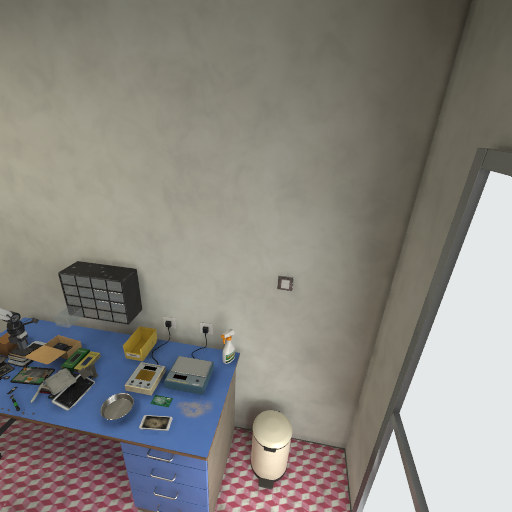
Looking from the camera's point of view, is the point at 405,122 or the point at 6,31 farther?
the point at 6,31

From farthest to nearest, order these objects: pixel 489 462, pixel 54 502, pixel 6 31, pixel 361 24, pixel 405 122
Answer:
pixel 54 502, pixel 6 31, pixel 405 122, pixel 361 24, pixel 489 462

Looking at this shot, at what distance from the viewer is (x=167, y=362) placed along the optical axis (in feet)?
5.783

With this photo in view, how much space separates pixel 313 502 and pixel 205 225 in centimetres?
180.4

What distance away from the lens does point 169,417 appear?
143.4cm

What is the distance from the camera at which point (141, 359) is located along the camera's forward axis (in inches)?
69.02

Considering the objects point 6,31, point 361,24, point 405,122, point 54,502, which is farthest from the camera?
point 54,502

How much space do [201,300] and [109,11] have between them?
144.9cm

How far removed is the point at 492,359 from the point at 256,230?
1.077 m

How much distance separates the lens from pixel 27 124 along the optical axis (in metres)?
1.515

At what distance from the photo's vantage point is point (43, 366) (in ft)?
5.545

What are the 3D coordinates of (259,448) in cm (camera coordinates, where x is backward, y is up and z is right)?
(-178.2, -117.4, 2.1)

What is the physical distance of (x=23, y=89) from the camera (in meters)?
1.444

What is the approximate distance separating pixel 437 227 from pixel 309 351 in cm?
105.2

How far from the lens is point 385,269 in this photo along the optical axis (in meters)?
1.501

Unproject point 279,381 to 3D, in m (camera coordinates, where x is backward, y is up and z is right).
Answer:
(-1.947, -0.837, 0.157)

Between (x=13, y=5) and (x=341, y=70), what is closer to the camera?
(x=341, y=70)

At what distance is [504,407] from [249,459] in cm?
181.8

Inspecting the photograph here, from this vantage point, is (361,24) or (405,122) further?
(405,122)

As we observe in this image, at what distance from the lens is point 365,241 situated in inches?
57.44

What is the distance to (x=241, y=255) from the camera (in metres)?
1.611

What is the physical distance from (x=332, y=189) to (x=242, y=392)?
1.509 metres

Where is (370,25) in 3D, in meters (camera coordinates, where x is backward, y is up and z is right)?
(-1.113, 0.879, 0.436)
